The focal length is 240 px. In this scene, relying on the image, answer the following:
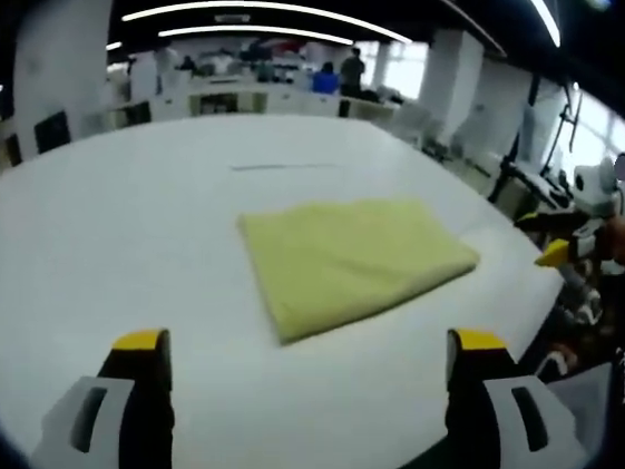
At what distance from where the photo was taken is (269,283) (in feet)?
0.90

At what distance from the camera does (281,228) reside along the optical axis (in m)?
0.35

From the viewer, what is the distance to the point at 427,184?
0.61 m

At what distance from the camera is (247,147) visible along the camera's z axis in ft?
2.02

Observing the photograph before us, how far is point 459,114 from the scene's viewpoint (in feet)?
10.62

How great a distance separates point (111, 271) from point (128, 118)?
164.14 inches

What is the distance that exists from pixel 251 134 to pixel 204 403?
2.472 feet

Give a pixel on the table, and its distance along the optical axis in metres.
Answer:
(108, 227), 0.294 metres

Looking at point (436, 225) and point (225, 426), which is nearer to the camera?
point (225, 426)

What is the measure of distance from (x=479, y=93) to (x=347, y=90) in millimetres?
3013

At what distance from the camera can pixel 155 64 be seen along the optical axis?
55.05 inches

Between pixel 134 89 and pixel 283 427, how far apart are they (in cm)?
258.8

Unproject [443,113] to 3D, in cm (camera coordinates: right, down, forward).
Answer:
(238.3, -217.1, 338.0)

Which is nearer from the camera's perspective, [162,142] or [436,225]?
[436,225]

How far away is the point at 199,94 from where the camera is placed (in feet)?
5.75

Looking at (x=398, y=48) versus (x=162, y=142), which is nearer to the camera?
(x=162, y=142)

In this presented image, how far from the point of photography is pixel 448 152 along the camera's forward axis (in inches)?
116.17

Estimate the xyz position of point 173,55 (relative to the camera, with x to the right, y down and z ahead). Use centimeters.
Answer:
(-241.8, -315.0, 270.2)
